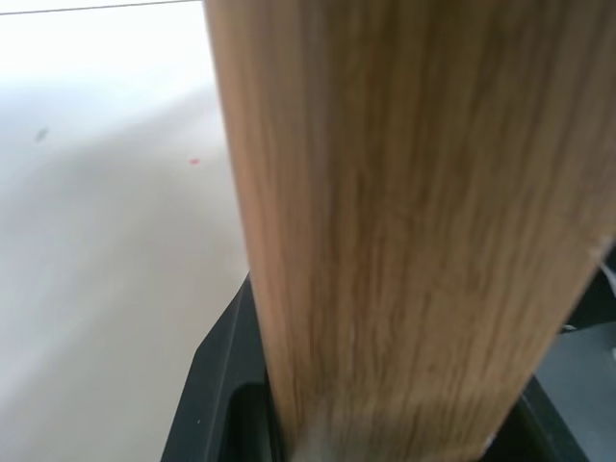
Does the surface at (x=317, y=21) appear closer to the camera than the surface at (x=533, y=396) in this picture? Reply YES or NO. Answer: YES
What's the distance to the surface at (x=409, y=36) from the camera position? (in mm) Number only. Answer: 40
How much greater is the camera distance to the surface at (x=43, y=137) than to the surface at (x=448, y=446)? (in mm) Number only. Answer: 103
I'd like the distance from the camera to the surface at (x=419, y=115). (in mm) Number only. Answer: 43
How far into the scene is the surface at (x=512, y=125), counting from the camera? (in mm) Number only. Answer: 43
